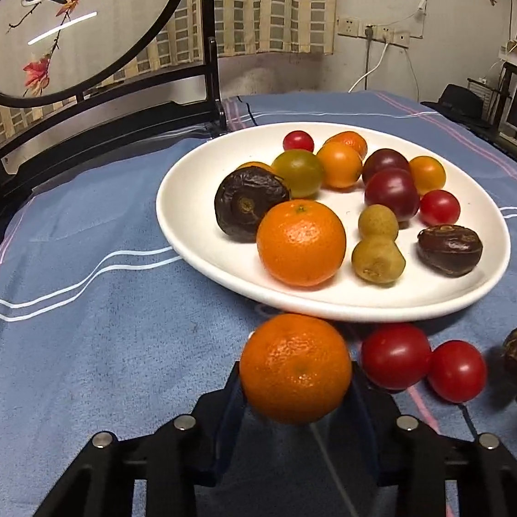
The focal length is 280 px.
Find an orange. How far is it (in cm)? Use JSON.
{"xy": [295, 367], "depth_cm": 9.3}
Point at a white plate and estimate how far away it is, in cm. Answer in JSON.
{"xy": [422, 293], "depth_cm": 14.8}
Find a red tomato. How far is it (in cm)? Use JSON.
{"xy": [458, 374], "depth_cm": 10.5}
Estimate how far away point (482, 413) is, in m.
0.110
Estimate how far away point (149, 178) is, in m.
0.246
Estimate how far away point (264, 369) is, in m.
0.095
